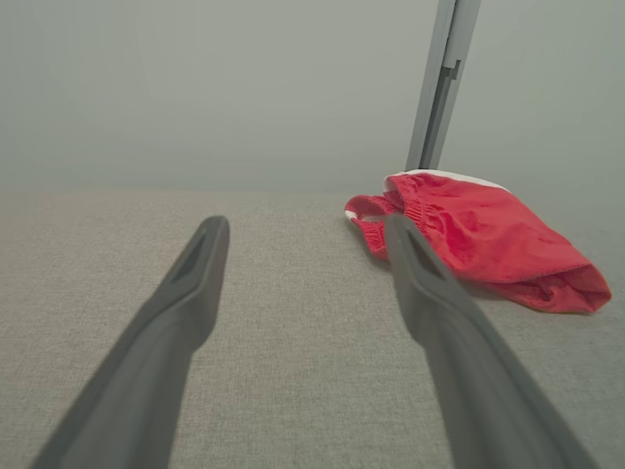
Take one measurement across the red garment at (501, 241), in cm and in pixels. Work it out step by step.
Real size: about 20.1 cm
Opposite edges: (360, 195), (601, 274)
Apparent size = sqrt((601 - 360)^2 + (274 - 195)^2) = 254 px
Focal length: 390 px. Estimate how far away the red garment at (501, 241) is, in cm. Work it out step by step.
Depth = focal length * real size / apparent size = 390 * 20.1 / 254 = 30.9 cm
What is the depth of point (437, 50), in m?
0.679
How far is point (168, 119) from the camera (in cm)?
67.4
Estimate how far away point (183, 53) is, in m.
0.632
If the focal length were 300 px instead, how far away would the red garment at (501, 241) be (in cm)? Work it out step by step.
Depth = focal length * real size / apparent size = 300 * 20.1 / 254 = 23.7 cm
